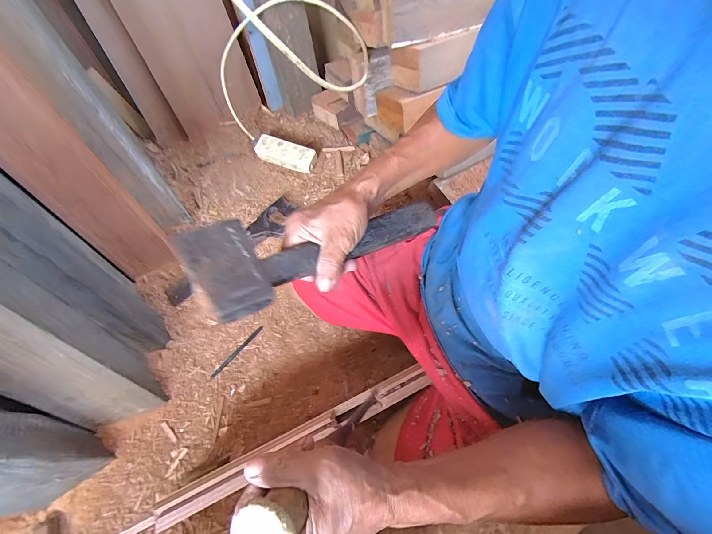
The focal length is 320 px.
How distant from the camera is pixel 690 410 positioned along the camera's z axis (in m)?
0.205

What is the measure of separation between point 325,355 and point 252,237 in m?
0.319

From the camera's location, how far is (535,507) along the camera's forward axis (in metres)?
0.271

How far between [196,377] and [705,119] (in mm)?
755

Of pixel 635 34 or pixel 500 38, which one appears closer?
pixel 635 34

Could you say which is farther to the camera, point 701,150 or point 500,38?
point 500,38

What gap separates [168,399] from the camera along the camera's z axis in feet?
2.063

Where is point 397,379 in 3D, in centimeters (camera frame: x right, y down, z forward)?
(6.8, 18.1, 52.0)

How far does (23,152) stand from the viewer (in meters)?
0.493

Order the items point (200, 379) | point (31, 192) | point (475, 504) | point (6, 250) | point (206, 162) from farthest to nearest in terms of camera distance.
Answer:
point (206, 162), point (200, 379), point (31, 192), point (6, 250), point (475, 504)

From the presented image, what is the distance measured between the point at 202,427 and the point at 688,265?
73.8cm

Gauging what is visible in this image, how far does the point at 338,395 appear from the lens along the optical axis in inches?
26.82

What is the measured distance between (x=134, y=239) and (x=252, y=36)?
53.9 cm

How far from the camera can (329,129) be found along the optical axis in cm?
89.0

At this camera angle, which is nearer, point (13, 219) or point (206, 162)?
point (13, 219)

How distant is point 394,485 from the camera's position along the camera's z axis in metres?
0.265

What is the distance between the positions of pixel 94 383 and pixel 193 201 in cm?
44.2

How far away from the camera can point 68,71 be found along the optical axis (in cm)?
52.2

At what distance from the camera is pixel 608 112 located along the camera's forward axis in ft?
0.636

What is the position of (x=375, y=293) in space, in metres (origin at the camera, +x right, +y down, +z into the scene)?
(0.033, 0.046, 0.548)

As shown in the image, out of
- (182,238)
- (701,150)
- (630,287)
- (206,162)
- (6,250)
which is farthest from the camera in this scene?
(206,162)

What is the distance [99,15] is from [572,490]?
105.0 centimetres

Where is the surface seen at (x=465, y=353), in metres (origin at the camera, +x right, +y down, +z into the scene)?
(0.144, 0.113, 0.423)
